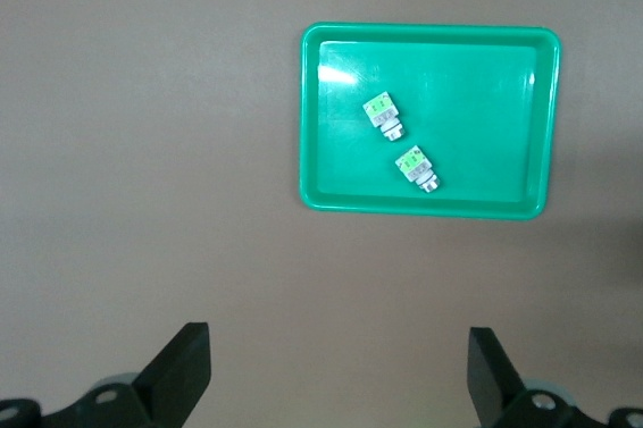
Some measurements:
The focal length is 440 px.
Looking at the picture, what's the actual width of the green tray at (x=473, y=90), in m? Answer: Roughly 0.34 metres.
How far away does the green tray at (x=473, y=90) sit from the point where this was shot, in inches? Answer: I'd say 24 inches.
